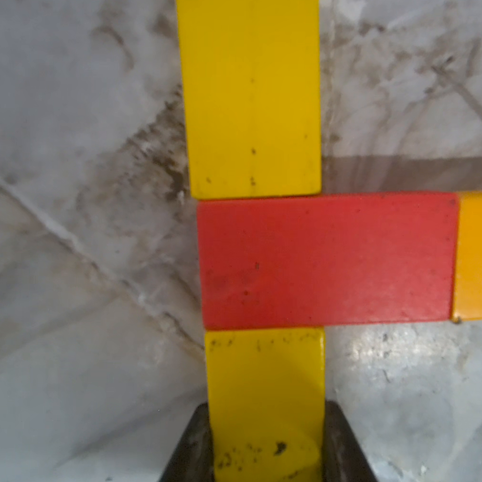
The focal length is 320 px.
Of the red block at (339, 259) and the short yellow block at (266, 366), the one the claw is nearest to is the short yellow block.
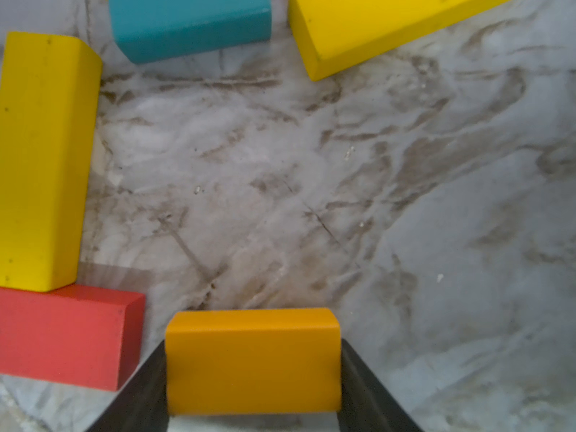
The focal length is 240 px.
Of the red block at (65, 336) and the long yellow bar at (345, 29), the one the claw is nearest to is the red block.
